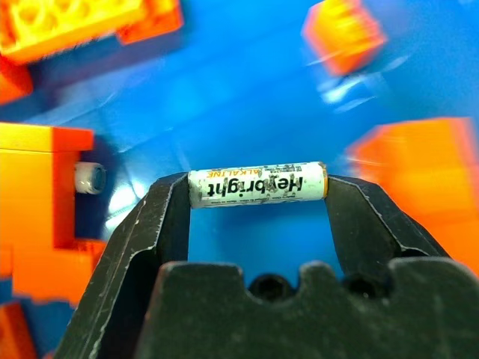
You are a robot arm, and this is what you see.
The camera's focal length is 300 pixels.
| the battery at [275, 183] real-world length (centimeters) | 4.9 |
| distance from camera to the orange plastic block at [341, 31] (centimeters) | 13.1 |
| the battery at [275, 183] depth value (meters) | 0.105 |
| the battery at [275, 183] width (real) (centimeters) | 1.3 |
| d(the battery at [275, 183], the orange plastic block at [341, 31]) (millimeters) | 79 |
